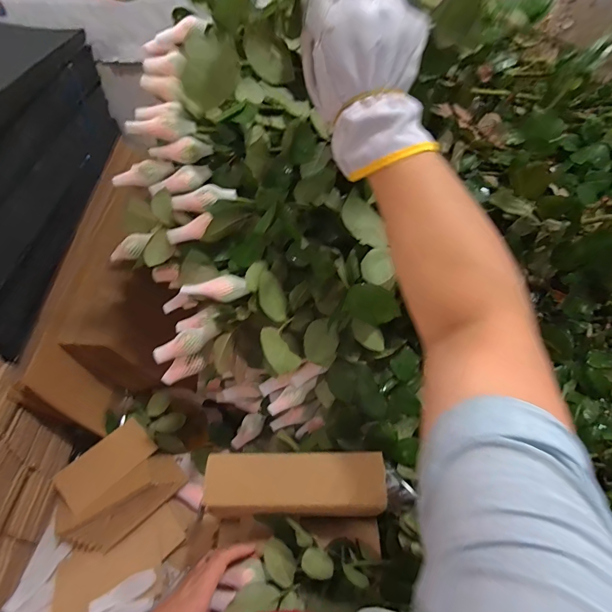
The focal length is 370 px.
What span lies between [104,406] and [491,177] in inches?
28.72

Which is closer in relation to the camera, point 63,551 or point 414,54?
point 414,54

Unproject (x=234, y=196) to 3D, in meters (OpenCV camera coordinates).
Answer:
(-0.092, -0.140, 0.481)

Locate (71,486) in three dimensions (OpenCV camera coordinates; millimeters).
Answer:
(-354, 272, 566)

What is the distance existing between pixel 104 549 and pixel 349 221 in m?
0.57

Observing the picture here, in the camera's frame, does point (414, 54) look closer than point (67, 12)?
Yes

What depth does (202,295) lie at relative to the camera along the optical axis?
0.47m

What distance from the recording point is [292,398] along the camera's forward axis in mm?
539

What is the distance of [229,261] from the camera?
49.7cm

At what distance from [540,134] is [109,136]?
0.78 m

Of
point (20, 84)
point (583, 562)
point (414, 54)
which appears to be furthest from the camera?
point (20, 84)

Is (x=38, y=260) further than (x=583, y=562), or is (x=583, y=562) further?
(x=38, y=260)

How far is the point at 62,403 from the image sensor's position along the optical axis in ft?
1.84

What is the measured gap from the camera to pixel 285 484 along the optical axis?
432 millimetres

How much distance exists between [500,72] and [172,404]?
74.1cm

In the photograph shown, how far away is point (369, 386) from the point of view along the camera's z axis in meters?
0.54

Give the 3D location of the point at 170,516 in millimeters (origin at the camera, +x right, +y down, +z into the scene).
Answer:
(-201, 314, 557)

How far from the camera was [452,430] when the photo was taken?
0.22m

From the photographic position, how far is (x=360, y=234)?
18.03 inches

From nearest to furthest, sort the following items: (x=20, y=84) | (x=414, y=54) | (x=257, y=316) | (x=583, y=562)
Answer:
(x=583, y=562)
(x=414, y=54)
(x=257, y=316)
(x=20, y=84)

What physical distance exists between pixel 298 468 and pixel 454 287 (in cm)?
29.0

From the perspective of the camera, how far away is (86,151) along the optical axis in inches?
27.86

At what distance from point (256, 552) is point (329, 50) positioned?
1.720ft
